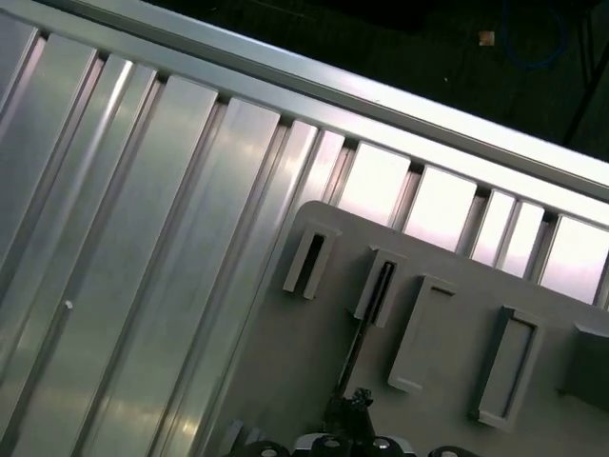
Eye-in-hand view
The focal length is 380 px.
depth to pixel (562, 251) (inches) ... 8.3
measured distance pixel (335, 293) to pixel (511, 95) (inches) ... 44.8
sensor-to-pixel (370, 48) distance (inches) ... 42.0
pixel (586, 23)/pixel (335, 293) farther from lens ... pixel (586, 23)
